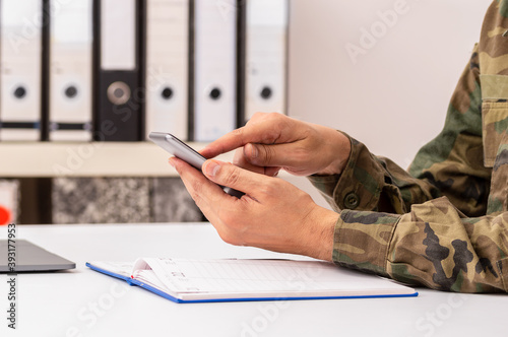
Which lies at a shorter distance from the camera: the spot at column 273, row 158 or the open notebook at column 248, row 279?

open notebook at column 248, row 279

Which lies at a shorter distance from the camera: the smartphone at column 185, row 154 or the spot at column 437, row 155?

smartphone at column 185, row 154

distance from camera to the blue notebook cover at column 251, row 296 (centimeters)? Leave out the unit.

75.8

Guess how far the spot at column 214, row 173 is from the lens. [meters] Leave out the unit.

0.856

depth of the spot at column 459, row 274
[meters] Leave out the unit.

0.812

